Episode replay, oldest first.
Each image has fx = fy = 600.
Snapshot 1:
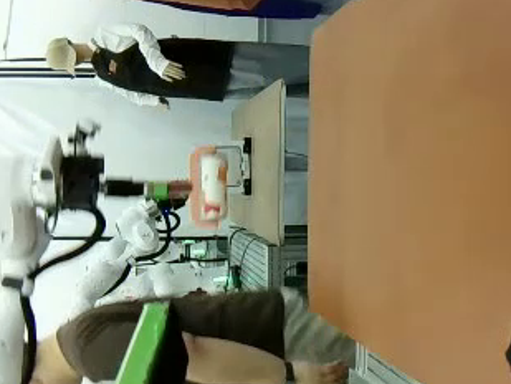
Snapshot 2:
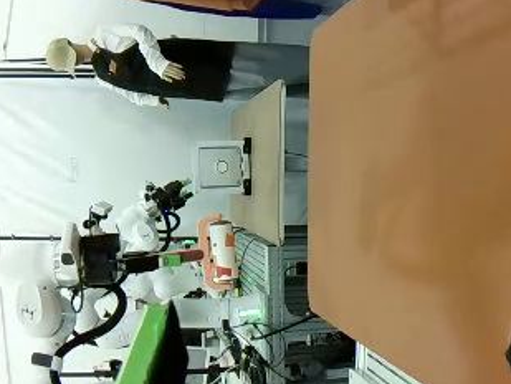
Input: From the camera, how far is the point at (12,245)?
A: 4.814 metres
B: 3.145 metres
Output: B
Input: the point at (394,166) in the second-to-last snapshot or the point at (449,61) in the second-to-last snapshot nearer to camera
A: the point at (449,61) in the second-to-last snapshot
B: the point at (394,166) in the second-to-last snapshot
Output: A
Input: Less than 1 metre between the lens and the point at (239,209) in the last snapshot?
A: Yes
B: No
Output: B
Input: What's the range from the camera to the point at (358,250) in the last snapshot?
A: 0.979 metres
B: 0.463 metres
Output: A
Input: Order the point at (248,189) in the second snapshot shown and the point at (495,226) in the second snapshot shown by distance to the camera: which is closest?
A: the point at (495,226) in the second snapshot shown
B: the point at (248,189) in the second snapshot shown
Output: A
